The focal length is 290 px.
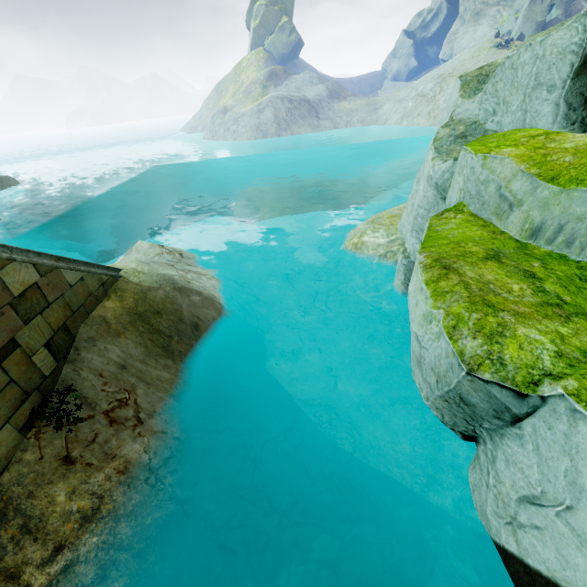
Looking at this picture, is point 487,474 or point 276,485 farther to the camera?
point 276,485

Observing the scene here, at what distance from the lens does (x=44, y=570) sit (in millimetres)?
3230

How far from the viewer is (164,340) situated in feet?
18.6

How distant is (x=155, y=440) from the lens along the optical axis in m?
4.48

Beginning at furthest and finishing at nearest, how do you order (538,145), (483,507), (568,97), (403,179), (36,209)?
(36,209)
(403,179)
(568,97)
(538,145)
(483,507)

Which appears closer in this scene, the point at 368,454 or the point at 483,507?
the point at 483,507

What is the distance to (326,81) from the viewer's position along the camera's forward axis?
44.0 metres

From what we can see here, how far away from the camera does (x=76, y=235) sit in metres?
30.8

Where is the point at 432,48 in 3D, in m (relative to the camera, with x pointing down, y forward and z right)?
(-45.09, 53.94, 25.54)

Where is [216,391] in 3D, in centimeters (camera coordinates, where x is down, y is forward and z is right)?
(190, 570, -149)

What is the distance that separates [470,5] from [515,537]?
193 ft

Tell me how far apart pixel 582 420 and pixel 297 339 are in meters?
5.42

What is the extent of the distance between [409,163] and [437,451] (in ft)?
101

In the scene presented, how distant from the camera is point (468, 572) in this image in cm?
340

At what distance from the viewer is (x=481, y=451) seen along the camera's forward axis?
9.55 ft

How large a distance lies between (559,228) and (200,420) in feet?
18.6

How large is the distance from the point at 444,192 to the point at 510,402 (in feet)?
14.7

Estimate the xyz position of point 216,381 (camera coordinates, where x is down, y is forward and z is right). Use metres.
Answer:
(1.77, 5.93, -1.55)

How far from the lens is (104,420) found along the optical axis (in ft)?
14.4

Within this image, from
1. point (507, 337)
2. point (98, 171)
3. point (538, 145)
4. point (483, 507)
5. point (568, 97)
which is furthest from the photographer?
point (98, 171)

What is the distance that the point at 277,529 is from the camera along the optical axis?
12.5 ft

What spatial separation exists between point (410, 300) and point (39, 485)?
5041 millimetres

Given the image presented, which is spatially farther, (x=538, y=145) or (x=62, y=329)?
(x=62, y=329)
